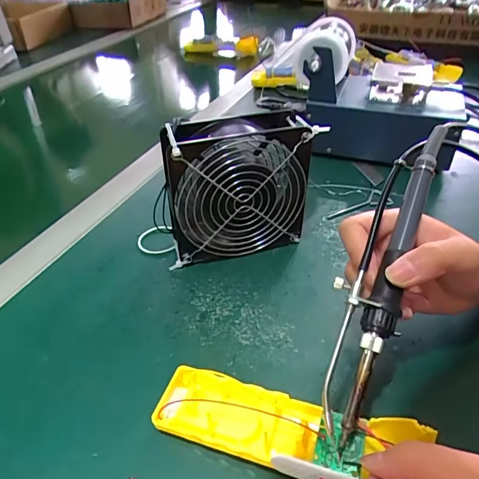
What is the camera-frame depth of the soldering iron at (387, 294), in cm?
25.3
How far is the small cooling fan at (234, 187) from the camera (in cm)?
36.7
